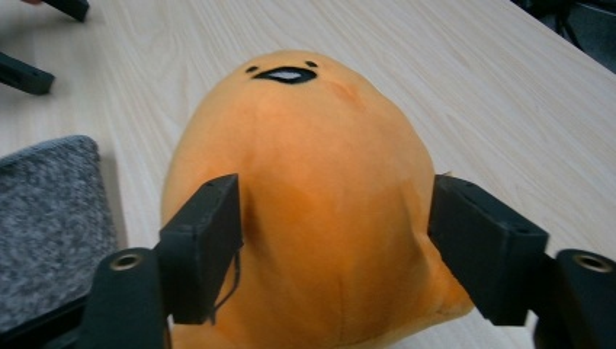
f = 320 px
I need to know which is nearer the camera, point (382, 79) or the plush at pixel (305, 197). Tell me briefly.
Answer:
The plush at pixel (305, 197), I think.
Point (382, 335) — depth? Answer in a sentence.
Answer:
The camera is 9.5 cm from point (382, 335).
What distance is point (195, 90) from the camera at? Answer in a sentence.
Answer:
It's 25.8 cm away.
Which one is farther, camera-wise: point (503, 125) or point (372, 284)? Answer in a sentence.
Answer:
Point (503, 125) is farther.
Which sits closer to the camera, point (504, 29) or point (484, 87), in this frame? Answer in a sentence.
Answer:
That's point (484, 87).
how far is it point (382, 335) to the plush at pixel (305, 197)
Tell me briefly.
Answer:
roughly 4.9 cm
